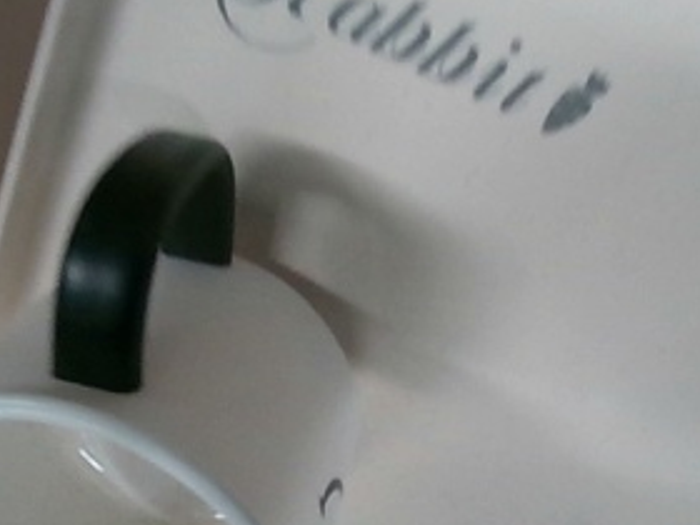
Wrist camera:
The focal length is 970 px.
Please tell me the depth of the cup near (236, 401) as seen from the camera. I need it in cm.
18.4 centimeters
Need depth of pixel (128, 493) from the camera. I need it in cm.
26.5 centimeters
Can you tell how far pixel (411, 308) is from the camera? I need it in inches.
9.3 inches
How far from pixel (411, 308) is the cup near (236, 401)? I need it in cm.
6.6 centimeters
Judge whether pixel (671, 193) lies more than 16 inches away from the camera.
no
